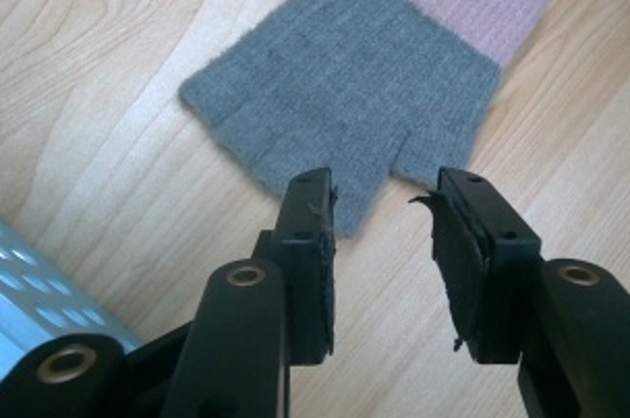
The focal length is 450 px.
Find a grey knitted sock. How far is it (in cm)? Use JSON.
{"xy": [349, 75], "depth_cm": 20.0}
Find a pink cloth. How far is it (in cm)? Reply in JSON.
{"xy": [488, 3], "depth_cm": 22.1}
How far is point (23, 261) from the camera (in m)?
0.14
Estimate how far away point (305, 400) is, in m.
0.17
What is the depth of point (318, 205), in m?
0.10
